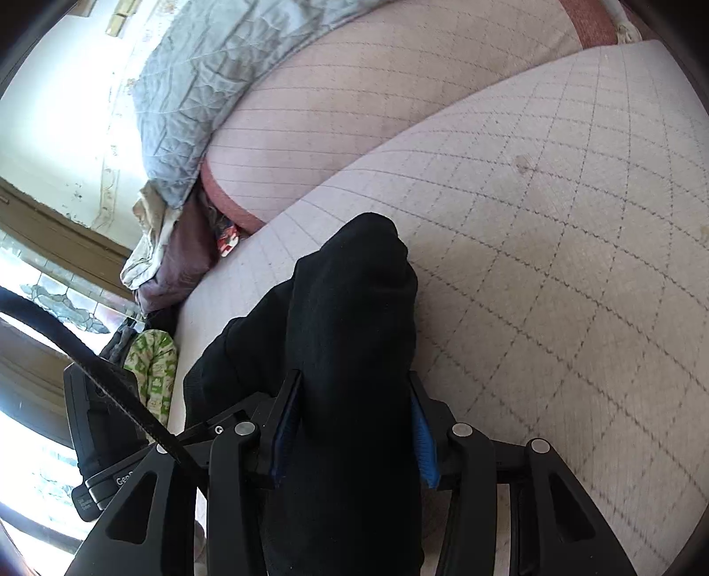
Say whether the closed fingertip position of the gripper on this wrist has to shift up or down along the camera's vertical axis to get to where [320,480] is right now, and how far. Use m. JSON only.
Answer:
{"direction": "down", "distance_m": 0.028}

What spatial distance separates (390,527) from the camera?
7.3 cm

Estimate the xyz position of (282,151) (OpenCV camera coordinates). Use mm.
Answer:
(-105, -236, 363)

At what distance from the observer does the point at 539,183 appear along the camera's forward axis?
0.134 m

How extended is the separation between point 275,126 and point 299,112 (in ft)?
0.157

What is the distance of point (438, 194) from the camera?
0.197m

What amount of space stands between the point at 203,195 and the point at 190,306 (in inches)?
11.24

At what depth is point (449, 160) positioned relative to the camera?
203 millimetres

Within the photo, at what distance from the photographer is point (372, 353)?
3.85 inches

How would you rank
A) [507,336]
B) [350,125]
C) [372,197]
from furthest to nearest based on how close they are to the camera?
[350,125] > [372,197] > [507,336]

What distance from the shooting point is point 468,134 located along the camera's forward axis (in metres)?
0.200

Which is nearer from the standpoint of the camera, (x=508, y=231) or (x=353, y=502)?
(x=353, y=502)

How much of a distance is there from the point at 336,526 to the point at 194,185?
64.7cm

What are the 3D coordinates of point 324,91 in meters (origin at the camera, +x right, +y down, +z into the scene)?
(-0.034, -0.279, 0.273)

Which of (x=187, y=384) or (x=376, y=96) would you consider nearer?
(x=187, y=384)

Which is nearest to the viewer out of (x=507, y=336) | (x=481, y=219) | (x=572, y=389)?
(x=572, y=389)

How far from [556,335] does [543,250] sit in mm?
50

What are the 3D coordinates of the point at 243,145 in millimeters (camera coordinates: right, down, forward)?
(-178, -263, 368)

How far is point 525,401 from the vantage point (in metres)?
0.106

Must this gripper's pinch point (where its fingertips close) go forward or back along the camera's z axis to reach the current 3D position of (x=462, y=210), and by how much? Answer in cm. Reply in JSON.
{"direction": "forward", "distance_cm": 4.5}

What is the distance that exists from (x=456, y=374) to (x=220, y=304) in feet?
1.475

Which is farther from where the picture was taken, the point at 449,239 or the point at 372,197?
the point at 372,197

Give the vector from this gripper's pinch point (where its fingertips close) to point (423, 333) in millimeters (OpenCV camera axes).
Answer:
(44, -18, 34)

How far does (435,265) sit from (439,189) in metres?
0.072

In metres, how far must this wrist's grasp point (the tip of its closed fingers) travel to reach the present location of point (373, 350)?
0.037

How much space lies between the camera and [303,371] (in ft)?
0.353

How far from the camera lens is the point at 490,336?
0.132 metres
